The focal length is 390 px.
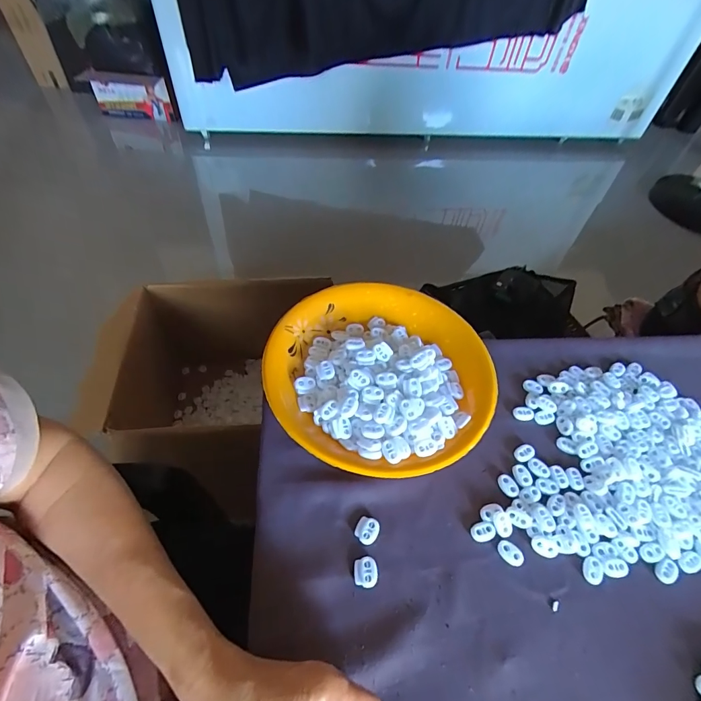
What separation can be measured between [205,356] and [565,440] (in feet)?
2.904

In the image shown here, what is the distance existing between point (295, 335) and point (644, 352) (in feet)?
1.481

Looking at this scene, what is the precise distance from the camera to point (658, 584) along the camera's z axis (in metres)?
0.343

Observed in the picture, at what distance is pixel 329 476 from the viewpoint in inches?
14.83

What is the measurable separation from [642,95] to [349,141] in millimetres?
1549

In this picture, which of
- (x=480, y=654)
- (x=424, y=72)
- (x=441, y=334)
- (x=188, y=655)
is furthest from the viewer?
(x=424, y=72)

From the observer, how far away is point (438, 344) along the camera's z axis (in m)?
0.474

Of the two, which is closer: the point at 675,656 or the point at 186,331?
the point at 675,656

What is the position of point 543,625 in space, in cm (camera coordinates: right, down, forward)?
(15.7, 22.4, 31.8)

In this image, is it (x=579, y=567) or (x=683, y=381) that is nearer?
(x=579, y=567)

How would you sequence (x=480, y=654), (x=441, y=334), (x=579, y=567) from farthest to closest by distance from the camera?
(x=441, y=334), (x=579, y=567), (x=480, y=654)

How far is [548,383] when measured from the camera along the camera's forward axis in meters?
0.465

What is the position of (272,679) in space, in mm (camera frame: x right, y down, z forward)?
(-48, 203, 242)

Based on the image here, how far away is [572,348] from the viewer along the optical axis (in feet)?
1.659

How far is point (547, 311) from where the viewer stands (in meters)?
0.761

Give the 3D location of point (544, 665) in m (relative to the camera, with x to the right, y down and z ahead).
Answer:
(0.150, 0.243, 0.302)

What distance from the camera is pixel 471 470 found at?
39.5 centimetres

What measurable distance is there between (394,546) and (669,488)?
28.2 centimetres

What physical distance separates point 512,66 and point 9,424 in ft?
7.544

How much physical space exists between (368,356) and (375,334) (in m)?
0.055

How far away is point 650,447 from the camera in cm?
41.5

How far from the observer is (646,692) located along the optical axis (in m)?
0.297
